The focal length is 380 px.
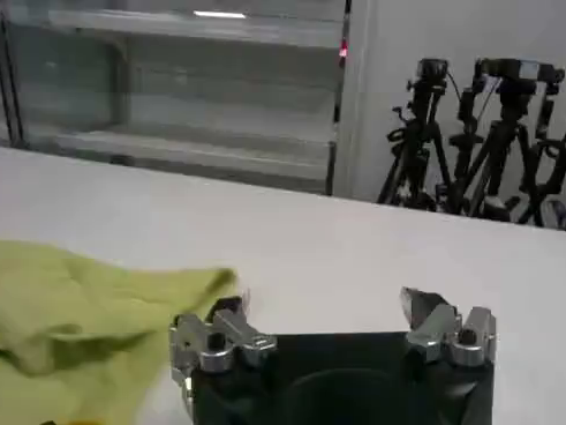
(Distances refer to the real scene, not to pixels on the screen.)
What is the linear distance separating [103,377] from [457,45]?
154.8cm

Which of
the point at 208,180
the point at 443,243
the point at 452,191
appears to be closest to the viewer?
the point at 443,243

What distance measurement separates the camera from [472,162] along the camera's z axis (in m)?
1.178

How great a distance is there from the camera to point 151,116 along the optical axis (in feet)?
5.264

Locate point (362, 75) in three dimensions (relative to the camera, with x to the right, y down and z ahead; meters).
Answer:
(0.307, -0.523, 1.448)

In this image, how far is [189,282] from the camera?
35.2cm

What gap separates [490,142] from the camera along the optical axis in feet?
3.662

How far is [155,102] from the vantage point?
1.581 m

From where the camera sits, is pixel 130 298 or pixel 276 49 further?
pixel 276 49

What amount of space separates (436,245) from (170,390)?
367 millimetres

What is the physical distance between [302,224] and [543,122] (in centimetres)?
106.9

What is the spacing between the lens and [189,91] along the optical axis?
1533 millimetres

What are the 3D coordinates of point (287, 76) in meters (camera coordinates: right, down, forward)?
(0.020, -0.498, 1.421)

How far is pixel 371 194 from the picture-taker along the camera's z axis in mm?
1591

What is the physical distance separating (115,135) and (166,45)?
409 mm

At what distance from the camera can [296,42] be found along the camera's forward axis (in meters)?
1.039

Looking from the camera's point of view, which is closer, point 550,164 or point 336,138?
point 336,138
